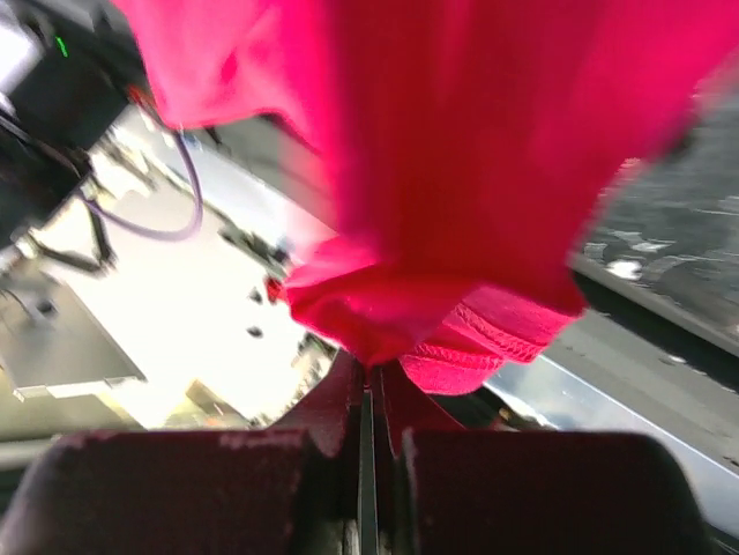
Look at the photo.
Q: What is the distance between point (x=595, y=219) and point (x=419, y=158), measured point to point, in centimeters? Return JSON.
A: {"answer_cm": 6.6}
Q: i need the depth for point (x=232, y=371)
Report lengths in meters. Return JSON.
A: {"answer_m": 2.317}
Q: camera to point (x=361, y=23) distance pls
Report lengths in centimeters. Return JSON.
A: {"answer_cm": 9.7}
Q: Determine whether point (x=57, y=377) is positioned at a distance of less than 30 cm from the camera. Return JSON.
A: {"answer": false}
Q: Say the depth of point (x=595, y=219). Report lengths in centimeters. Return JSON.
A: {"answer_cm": 14.1}
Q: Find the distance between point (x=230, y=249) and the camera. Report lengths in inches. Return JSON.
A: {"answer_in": 89.8}
